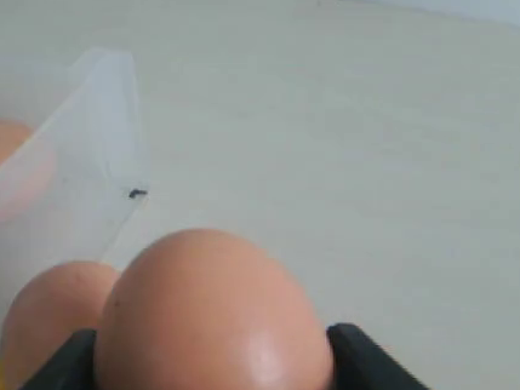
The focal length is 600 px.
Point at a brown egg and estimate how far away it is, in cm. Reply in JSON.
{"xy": [215, 379], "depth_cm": 8.8}
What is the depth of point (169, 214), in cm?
27.1
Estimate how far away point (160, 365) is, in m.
0.089
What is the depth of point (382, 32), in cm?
38.5
